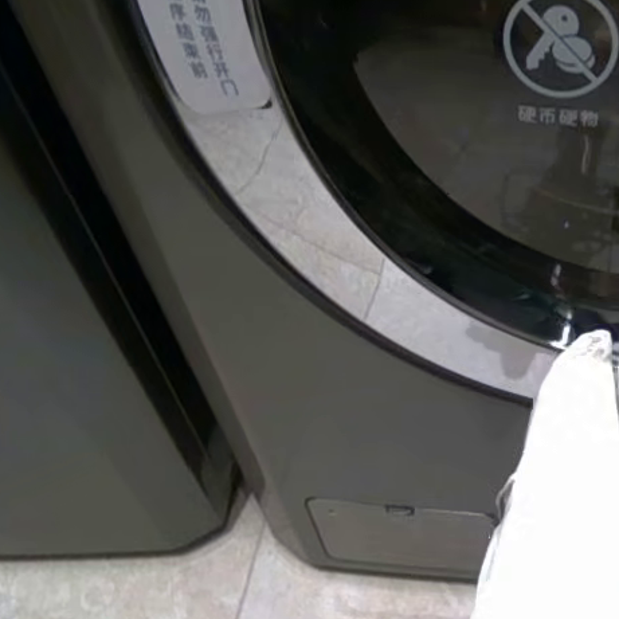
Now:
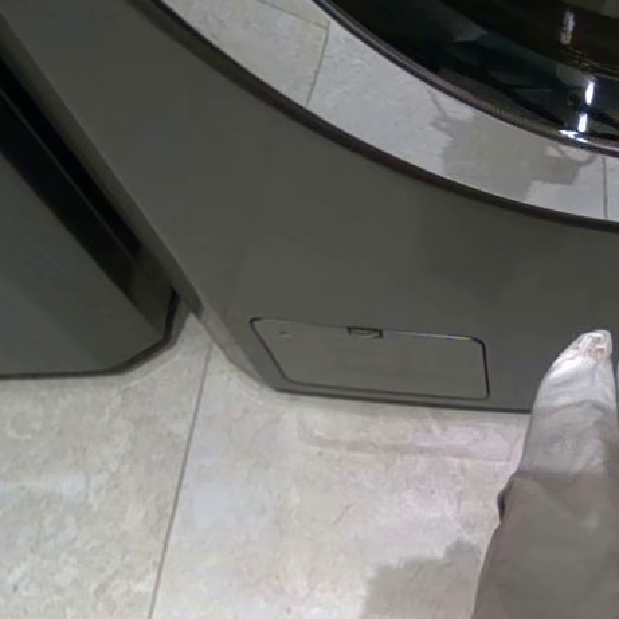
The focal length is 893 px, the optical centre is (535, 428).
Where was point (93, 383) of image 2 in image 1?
[158, 562]
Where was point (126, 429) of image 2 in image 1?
[185, 601]
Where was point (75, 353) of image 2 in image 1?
[150, 534]
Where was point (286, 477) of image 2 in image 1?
out of view
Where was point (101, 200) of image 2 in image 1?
[191, 406]
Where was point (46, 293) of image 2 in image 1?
[138, 479]
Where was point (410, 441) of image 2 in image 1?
[430, 611]
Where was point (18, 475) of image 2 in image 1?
out of view
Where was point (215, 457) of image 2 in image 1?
out of view
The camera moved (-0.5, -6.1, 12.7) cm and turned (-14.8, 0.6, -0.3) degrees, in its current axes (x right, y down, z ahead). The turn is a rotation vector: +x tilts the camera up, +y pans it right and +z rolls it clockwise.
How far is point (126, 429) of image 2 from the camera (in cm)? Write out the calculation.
Same point in image 1: (185, 601)
Lens distortion: small
Corrected for the turn = (185, 601) rotated by (14.8, -0.6, 0.3) degrees = (179, 367)
Shift in y = 367 − 429 = -62 px
Pixels from centre = 367 − 428 = -61 px
Depth = (focal length × move down − pixels from centre × move ahead) / shift = (893 × (-6.1) − (-61) × 12.7) / (-62) = (-5447.3 − (-774.7)) / (-62) = -4672.6 / (-62) = 75.4 cm
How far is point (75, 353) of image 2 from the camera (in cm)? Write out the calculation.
Same point in image 1: (150, 534)
Lens distortion: small
Corrected for the turn = (150, 534) rotated by (14.8, -0.6, 0.3) degrees = (138, 300)
Shift in x = 138 − 75 = 63 px
Pixels from centre = 138 − 535 = -397 px
Depth = (focal length × move right − pixels from centre × move ahead) / shift = (893 × (-0.5) − (-397) × 12.7) / 63 = (-446.5 − (-5041.9)) / 63 = 4595.4 / 63 = 72.9 cm
